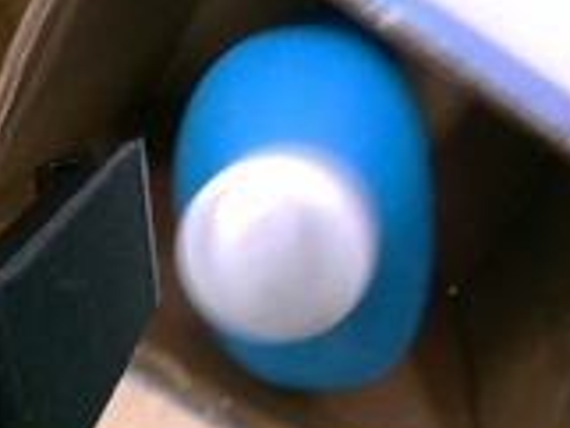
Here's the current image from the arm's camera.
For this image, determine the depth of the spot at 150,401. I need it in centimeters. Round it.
About 37 centimeters.
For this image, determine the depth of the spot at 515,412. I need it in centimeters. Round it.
About 21 centimeters.
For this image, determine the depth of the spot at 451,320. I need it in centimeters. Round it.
About 30 centimeters.
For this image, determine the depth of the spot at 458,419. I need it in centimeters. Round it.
About 24 centimeters.
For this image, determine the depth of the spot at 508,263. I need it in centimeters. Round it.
About 29 centimeters.
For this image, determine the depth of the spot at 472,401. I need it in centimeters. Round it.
About 25 centimeters.
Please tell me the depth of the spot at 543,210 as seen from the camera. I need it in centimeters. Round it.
About 28 centimeters.
